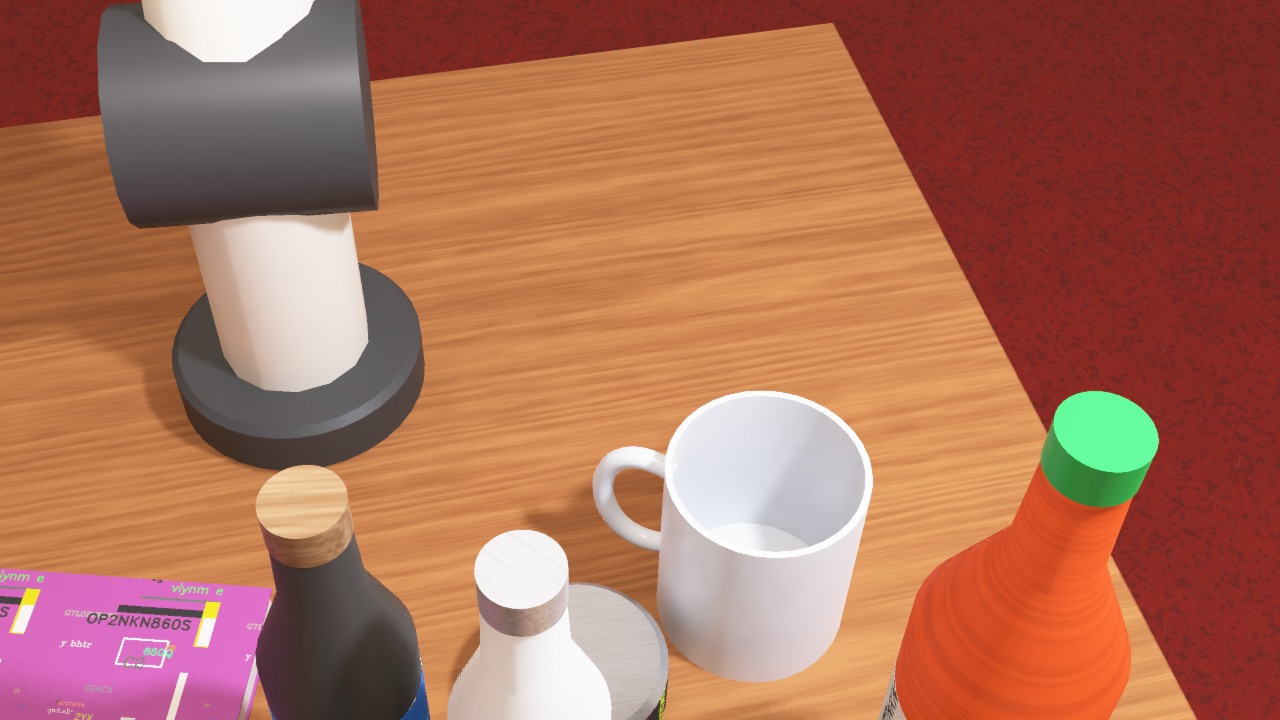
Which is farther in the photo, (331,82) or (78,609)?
(78,609)

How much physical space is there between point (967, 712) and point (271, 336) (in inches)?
15.88

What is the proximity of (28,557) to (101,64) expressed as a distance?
0.263 m

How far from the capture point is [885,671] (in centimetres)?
72.8

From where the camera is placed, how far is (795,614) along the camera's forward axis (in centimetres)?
68.0

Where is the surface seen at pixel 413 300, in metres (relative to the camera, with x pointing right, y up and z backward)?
(-0.131, 0.034, -0.878)

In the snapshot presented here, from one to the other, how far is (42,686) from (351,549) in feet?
0.851

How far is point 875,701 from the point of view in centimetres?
71.7

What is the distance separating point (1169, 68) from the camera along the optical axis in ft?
6.951

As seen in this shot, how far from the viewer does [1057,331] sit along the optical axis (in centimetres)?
178.6

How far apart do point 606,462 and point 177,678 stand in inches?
8.64

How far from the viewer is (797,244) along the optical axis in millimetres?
917

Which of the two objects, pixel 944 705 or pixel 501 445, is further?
pixel 501 445

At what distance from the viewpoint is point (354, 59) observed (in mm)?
652

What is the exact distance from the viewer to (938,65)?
2109mm

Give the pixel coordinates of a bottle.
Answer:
[330, 612]

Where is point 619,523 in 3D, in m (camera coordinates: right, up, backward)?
(-0.010, -0.079, -0.737)
